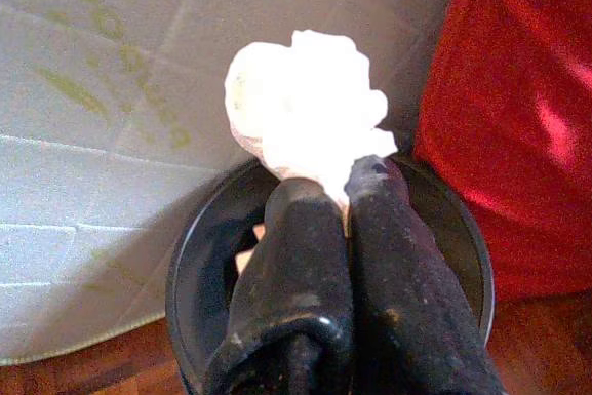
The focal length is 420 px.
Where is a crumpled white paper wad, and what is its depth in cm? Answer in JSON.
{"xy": [305, 104], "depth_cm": 8.8}
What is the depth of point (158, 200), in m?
0.421
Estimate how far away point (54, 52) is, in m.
0.267
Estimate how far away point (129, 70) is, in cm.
29.6
